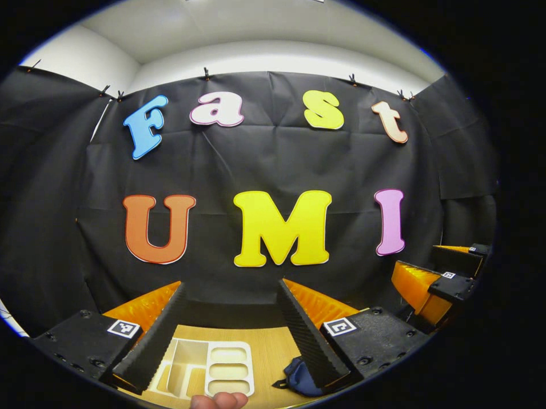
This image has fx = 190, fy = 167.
Depth comparison between pixel column 310, row 92 and pixel column 279, row 199: which is farther?
a) pixel column 279, row 199 b) pixel column 310, row 92
b)
Range to pixel column 189, row 83?
a) 268.3 cm b) 66.0 cm c) 133.0 cm
b)
Does the gap between the lens and pixel column 305, row 170 exceed 31 cm?
a) No b) Yes
b)
